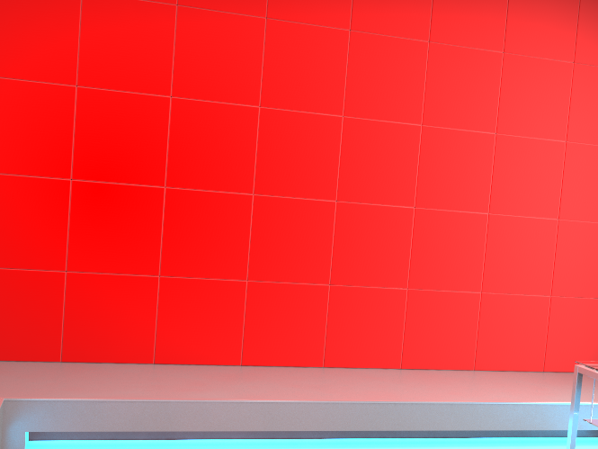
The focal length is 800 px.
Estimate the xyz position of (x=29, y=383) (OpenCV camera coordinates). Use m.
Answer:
(-1.30, 0.77, 3.87)

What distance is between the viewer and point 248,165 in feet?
15.1

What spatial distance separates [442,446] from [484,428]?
0.24 metres

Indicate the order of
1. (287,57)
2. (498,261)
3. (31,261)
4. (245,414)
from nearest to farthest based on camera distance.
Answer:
(245,414)
(31,261)
(287,57)
(498,261)

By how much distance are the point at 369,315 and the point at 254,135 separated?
1.28 metres

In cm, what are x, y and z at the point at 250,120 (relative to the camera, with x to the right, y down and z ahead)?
(-28, -59, 459)

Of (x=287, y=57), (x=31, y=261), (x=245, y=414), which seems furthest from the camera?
(x=287, y=57)

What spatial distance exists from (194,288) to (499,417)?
6.00 feet

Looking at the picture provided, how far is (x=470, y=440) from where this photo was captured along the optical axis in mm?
4300

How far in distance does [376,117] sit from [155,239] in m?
1.48

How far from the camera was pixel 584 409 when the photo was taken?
4.29m

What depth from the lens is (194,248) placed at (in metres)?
4.54

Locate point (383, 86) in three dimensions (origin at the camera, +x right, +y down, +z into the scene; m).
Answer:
(0.50, -0.82, 4.77)

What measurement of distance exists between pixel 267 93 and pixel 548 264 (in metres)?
2.11

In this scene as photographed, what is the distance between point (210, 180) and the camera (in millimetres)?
4548

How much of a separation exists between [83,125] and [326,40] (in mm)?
1459

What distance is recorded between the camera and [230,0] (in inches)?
179

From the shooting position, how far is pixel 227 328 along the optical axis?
4.61 m

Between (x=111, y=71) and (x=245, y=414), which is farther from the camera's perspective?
(x=111, y=71)

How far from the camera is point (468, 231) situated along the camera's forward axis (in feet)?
16.2

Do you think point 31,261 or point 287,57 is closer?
point 31,261

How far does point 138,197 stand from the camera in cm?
446

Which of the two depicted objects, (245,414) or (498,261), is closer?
(245,414)
